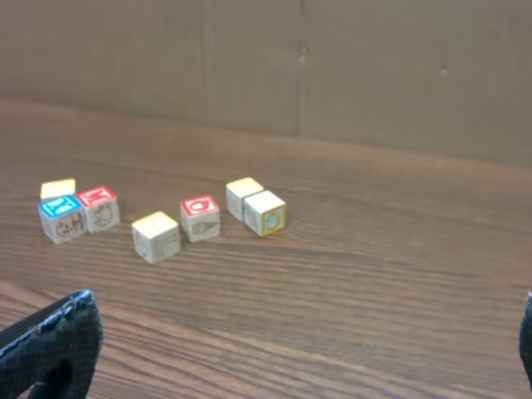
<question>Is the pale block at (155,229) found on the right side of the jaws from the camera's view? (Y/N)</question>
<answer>N</answer>
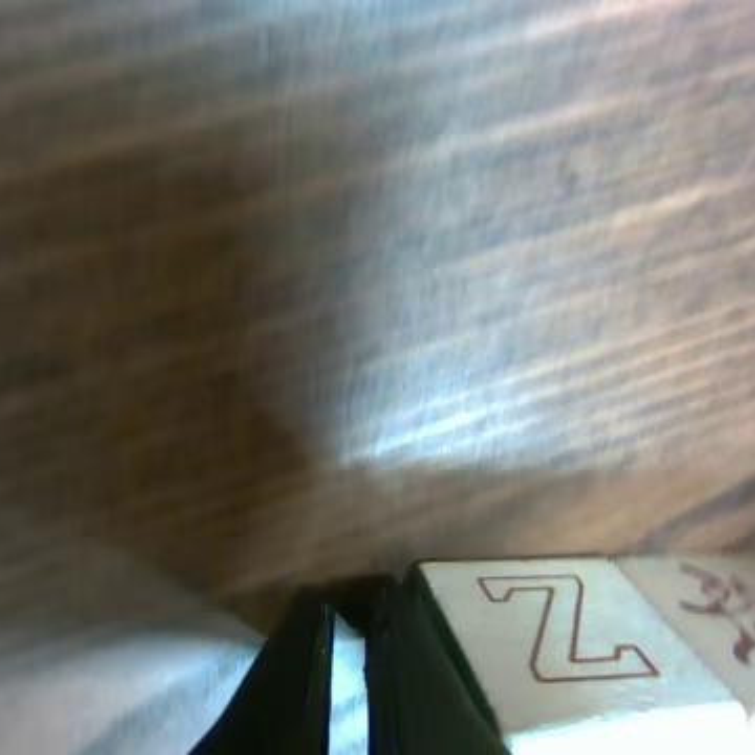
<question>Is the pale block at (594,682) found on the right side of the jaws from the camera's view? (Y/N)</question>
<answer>Y</answer>
